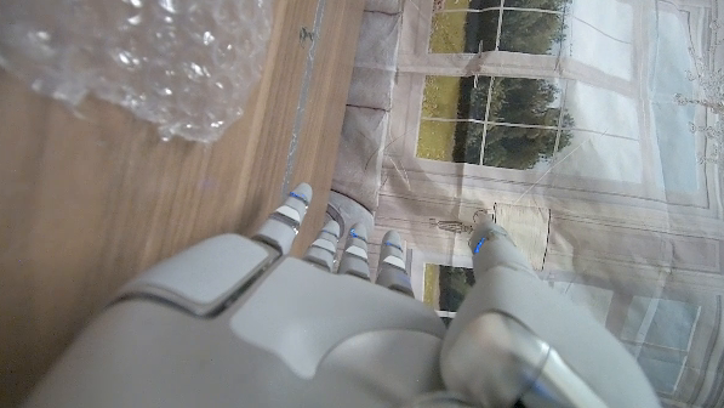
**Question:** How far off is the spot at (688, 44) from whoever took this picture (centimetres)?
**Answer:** 55.4 centimetres.

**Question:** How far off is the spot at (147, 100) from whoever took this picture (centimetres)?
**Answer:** 9.7 centimetres.

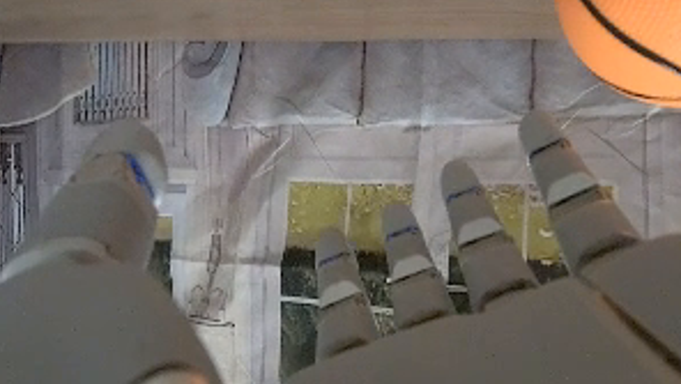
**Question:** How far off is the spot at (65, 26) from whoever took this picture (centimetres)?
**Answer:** 65.6 centimetres.

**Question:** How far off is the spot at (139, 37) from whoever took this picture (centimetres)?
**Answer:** 67.7 centimetres.

